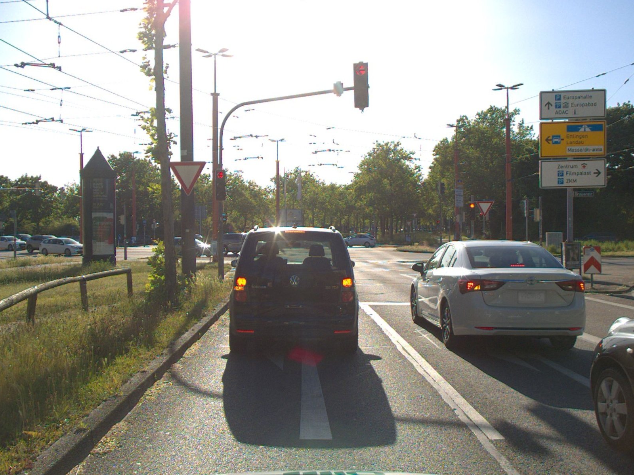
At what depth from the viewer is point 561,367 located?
778 cm

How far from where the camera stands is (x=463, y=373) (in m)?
7.30

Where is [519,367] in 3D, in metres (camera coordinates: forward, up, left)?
(7.67, -1.47, -2.41)

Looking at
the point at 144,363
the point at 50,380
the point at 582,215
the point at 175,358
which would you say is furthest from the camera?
the point at 582,215

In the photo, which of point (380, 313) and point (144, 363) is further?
point (380, 313)

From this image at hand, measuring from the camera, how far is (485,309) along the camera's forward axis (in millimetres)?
8224

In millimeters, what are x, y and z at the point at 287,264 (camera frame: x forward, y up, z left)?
(9745, -388, 449)

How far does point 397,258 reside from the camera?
41574 millimetres

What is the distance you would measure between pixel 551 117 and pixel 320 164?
16.3 m

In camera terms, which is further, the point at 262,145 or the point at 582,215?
the point at 582,215

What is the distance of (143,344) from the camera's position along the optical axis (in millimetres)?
7832

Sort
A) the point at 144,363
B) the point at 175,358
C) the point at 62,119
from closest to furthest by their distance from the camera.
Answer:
1. the point at 144,363
2. the point at 175,358
3. the point at 62,119

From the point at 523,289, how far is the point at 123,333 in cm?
516

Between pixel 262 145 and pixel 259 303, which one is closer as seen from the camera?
pixel 259 303

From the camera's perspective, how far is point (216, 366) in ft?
25.0

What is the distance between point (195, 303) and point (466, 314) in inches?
237

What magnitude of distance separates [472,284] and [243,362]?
3.06 metres

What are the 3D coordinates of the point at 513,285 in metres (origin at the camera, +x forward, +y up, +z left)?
(8.25, -0.58, -2.51)

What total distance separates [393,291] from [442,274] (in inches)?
340

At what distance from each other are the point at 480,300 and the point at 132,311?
5762 mm

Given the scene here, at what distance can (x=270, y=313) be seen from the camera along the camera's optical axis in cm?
797

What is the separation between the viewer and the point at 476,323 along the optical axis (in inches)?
329

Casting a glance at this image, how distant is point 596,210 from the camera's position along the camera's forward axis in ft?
221
